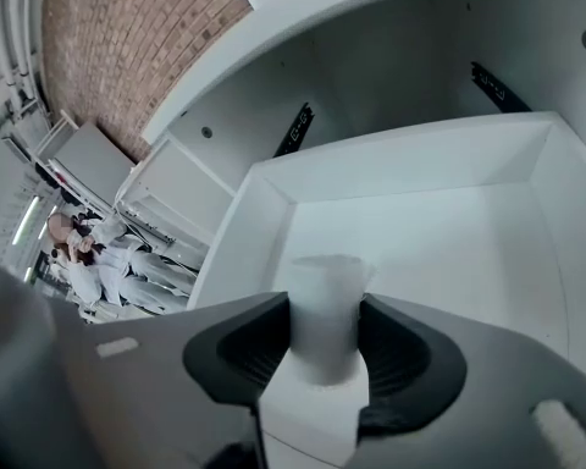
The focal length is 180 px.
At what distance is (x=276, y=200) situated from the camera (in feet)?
0.83

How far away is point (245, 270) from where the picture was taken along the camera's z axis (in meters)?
0.22

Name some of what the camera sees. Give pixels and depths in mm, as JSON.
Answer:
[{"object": "white open desk drawer", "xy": [446, 242], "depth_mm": 135}, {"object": "white cylindrical bottle", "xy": [326, 315], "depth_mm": 95}]

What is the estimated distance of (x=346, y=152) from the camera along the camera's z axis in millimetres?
151

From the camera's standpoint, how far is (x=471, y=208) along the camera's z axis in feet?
0.41

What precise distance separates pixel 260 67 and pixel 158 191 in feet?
1.87

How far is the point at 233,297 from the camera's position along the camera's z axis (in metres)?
0.21

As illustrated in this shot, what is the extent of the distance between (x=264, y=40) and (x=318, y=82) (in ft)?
1.54

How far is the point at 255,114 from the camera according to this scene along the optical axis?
0.25 meters

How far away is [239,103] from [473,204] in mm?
319

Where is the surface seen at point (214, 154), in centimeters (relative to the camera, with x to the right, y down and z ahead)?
(-9.9, -9.4, 20.6)

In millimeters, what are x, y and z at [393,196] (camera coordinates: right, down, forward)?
(111, -40, 180)

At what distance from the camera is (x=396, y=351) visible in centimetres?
6.6

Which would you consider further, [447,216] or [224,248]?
[224,248]

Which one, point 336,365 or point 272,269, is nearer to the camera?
point 336,365

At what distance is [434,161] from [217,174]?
0.772 ft

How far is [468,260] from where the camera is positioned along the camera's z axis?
11.8cm

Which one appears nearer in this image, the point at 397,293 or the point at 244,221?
the point at 397,293
